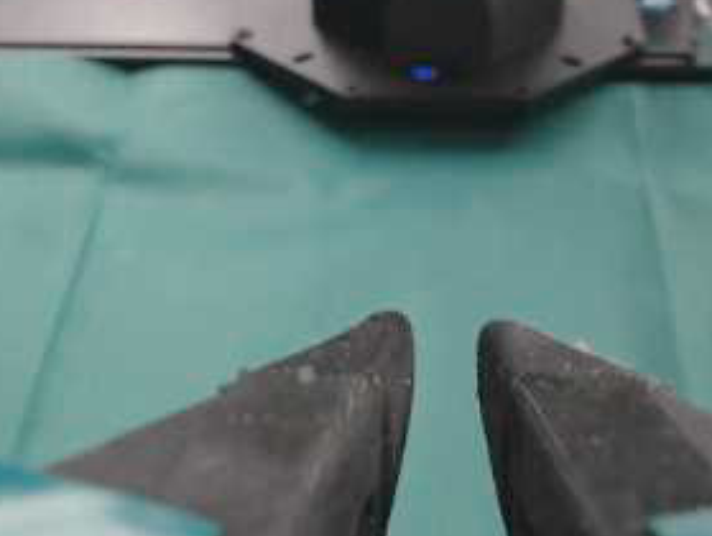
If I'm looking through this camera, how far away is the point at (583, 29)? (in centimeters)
83.2cm
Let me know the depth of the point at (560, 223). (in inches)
28.1in
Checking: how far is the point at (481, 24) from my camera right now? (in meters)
0.787m
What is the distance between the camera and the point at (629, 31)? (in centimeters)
83.3cm
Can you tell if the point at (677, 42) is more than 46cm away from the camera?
yes
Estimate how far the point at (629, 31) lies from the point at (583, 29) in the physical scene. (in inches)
0.9in
